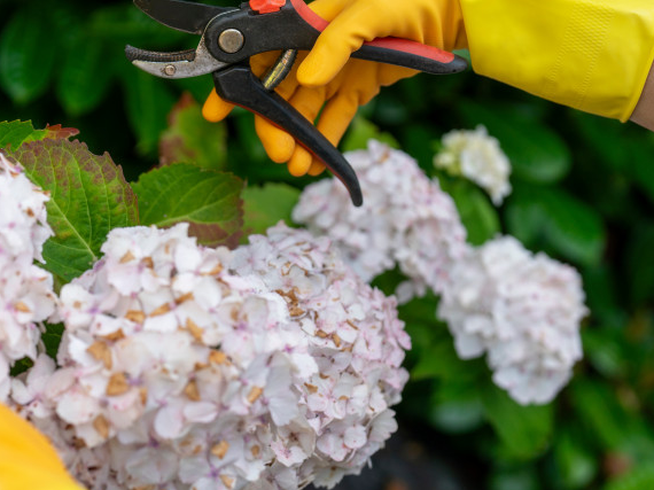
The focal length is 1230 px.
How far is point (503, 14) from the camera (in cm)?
83.7
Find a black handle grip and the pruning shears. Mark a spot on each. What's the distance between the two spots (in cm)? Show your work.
Black handle grip: at (285, 118), depth ≈ 78.5 cm
Pruning shears: at (267, 37), depth ≈ 77.6 cm
Difference in the image plane ≈ 5.2 cm
Depth difference = 78.5 - 77.6 = 0.9 cm
Total distance = √(difference in the image plane² + depth difference²) = √(5.2² + 0.9²) = 5.3 cm
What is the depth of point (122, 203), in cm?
72.1
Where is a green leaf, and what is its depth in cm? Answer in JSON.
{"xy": [77, 201], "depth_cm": 71.5}
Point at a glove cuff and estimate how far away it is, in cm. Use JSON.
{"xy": [559, 32], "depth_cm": 83.1}
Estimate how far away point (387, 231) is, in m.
0.910
